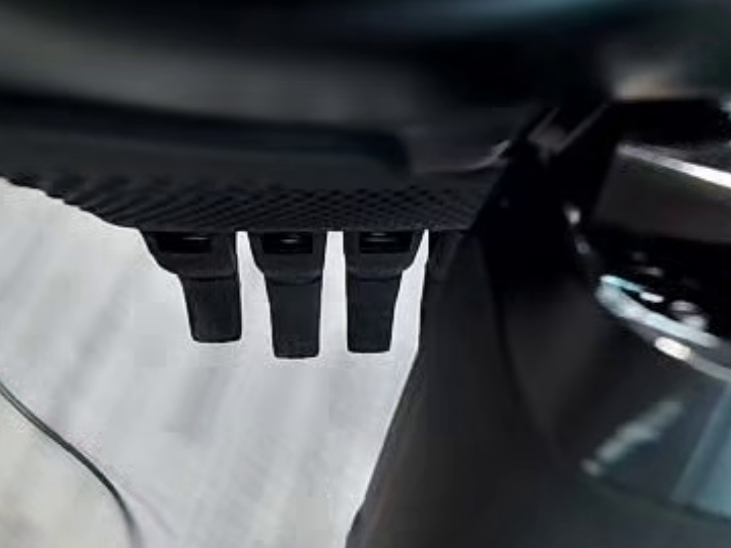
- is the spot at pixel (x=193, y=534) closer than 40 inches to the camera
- yes
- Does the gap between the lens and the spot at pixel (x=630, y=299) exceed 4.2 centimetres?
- yes
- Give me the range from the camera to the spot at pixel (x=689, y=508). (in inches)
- 2.4 inches
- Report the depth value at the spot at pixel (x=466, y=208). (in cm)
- 8.8 centimetres
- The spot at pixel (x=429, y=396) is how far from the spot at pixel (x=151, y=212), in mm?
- 47 millimetres
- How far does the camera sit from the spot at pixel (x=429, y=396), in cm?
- 7.9 centimetres
